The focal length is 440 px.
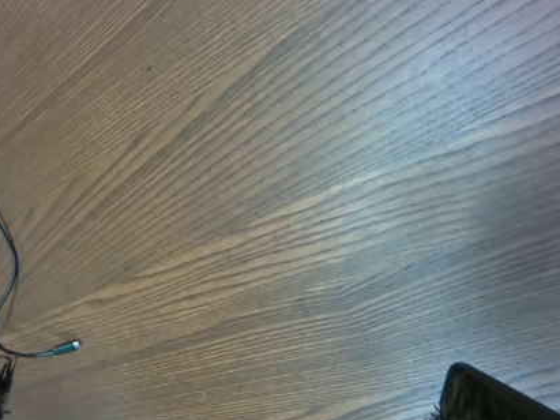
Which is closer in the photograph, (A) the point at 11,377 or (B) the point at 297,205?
(B) the point at 297,205

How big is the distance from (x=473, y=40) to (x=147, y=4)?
0.27m

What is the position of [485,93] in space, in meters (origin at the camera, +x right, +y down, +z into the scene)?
(0.131, -0.075, 0.302)

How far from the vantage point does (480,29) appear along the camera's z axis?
11.75 inches

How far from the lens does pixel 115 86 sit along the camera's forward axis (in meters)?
0.41

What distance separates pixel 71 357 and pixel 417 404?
0.37m

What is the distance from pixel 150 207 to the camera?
0.41 metres

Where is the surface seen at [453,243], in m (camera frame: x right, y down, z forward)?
(0.118, 0.023, 0.319)

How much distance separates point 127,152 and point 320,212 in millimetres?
200

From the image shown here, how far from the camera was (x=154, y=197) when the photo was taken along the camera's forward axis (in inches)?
16.17

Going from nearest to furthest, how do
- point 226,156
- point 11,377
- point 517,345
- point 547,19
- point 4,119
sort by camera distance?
point 547,19, point 517,345, point 226,156, point 4,119, point 11,377

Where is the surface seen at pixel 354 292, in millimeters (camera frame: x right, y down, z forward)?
(57, 64, 349)

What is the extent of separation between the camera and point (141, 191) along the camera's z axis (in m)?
0.42

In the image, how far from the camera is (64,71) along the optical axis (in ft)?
1.43

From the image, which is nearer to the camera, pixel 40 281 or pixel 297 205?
pixel 297 205

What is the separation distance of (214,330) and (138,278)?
0.316ft

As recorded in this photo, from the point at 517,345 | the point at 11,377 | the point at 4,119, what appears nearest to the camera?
the point at 517,345

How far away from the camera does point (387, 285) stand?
33.9 centimetres

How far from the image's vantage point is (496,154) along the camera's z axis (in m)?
0.30

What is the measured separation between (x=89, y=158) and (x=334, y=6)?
27.5 centimetres

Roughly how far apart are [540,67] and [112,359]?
1.488 feet

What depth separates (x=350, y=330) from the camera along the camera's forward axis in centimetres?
35.4
